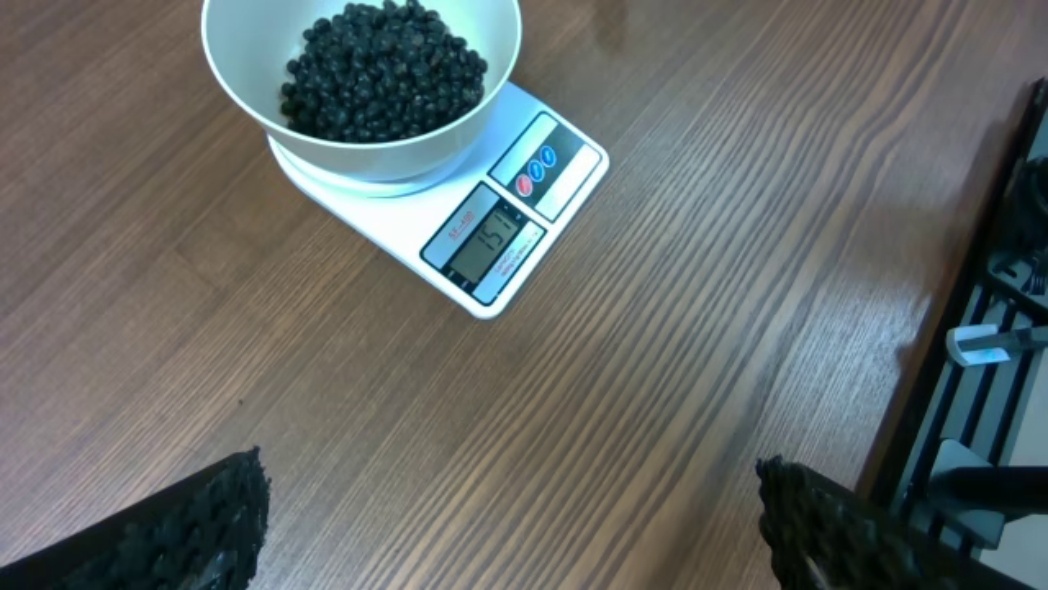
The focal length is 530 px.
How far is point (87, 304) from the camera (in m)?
0.317
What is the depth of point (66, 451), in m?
0.292
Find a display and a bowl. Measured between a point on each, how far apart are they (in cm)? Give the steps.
Display: pixel (475, 259), depth ≈ 33.5 cm
Bowl: pixel (252, 30), depth ≈ 30.5 cm
Offset across the image ≈ 18.2 cm
Depth offset = 33.5 - 30.5 = 3.0 cm
Distance = √(offset across the image² + depth offset²) = √(18.2² + 3.0²) = 18.4 cm
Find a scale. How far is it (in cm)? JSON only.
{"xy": [470, 222], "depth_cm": 34.0}
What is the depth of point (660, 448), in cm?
33.1
